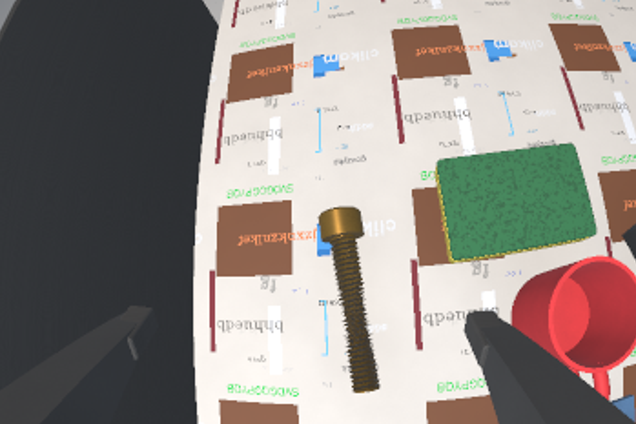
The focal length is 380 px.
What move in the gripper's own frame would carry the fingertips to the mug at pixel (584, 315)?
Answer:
Estimate: 7.5 inches to the right, 3.5 inches down and 4.2 inches forward.
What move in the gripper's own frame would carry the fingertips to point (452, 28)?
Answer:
Estimate: 4.6 inches to the right, 4.6 inches up and 10.8 inches forward.
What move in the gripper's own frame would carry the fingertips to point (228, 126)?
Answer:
Estimate: 3.6 inches to the left, 1.0 inches up and 9.8 inches forward.
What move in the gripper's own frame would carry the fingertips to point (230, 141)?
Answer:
Estimate: 3.4 inches to the left, 0.5 inches up and 9.5 inches forward.
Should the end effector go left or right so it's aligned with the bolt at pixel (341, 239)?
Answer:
I'm going with right.
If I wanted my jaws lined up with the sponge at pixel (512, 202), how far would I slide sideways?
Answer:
Close to 5.2 inches to the right.
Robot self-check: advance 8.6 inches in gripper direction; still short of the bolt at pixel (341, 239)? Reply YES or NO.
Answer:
NO
